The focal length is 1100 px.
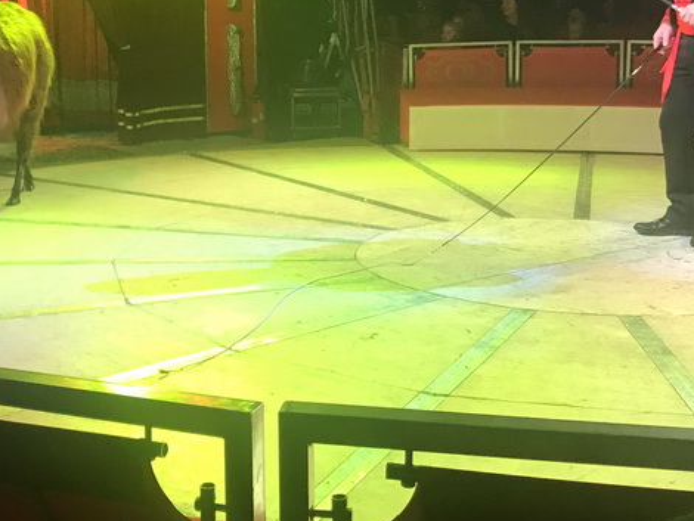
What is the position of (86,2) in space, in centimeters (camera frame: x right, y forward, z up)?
(-288, 1177, 285)

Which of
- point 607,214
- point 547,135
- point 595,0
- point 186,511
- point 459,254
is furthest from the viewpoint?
point 595,0

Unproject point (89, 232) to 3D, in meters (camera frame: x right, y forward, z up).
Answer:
(-1.62, 6.83, 0.17)

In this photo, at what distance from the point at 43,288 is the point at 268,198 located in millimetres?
2735

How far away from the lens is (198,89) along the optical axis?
11576mm

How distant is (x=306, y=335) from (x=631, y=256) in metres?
2.28

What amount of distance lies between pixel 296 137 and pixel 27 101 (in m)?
3.76

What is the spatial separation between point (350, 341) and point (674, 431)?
3.29m

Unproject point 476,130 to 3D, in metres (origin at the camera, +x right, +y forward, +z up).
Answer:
(1.20, 10.32, 1.22)

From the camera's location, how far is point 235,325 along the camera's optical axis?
490 cm

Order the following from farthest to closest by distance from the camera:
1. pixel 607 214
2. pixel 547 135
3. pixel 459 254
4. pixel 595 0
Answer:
pixel 595 0 > pixel 547 135 > pixel 607 214 > pixel 459 254

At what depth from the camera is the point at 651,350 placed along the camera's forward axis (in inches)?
181

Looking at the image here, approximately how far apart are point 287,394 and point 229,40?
830 centimetres

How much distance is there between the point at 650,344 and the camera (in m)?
4.69

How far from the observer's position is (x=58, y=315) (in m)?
5.02

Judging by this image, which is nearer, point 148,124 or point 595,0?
point 148,124

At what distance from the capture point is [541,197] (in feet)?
26.5

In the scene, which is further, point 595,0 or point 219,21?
point 595,0

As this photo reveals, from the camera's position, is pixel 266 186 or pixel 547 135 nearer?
pixel 266 186

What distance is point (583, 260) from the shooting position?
6.10m

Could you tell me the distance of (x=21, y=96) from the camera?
766 cm

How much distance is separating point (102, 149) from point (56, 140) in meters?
1.36

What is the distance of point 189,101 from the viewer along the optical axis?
1149 centimetres
